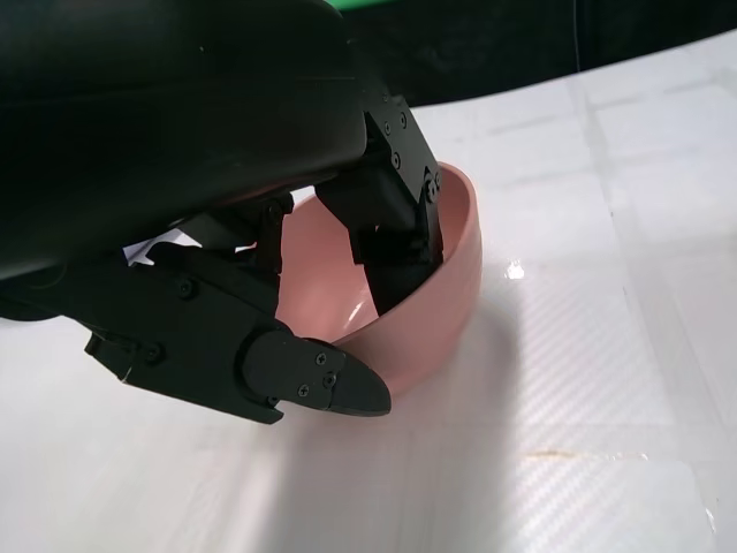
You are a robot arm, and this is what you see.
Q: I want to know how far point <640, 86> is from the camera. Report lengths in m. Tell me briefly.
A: The z-distance from the camera to point <640, 86> is 0.360 m.
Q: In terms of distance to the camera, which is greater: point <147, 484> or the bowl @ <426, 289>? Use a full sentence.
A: Measured from the camera, the farther of point <147, 484> and the bowl @ <426, 289> is point <147, 484>.
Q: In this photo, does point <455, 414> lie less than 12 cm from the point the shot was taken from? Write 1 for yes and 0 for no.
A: 0
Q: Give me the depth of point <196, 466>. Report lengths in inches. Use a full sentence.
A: From where the picture was taken, point <196, 466> is about 8.6 in away.
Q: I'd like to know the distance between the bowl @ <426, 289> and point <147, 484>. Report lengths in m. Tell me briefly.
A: Between the bowl @ <426, 289> and point <147, 484>, the distance is 0.178 m.
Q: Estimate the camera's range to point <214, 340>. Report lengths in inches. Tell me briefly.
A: The camera is separated from point <214, 340> by 3.7 in.
